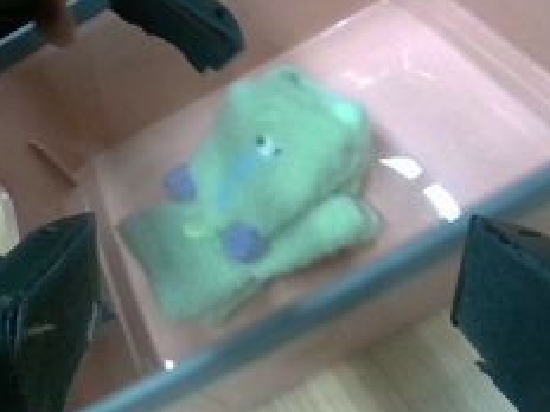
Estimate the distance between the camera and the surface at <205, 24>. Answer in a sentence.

In this image, the depth of the surface at <205, 24> is roughly 0.155 m.

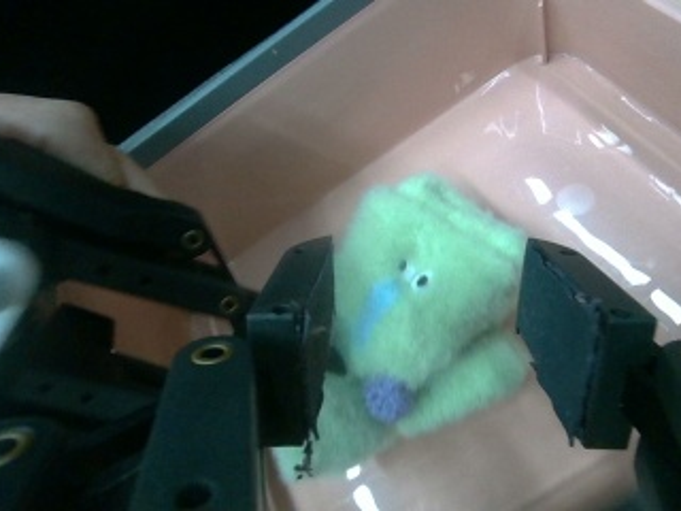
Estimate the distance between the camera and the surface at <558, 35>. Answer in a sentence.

In this image, the depth of the surface at <558, 35> is roughly 0.215 m.

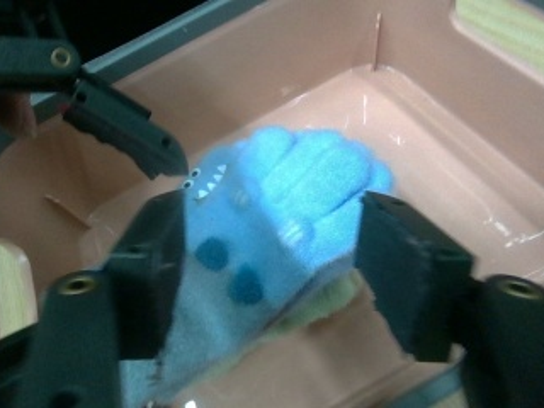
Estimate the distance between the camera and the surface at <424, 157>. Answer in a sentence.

In this image, the depth of the surface at <424, 157> is roughly 0.229 m.

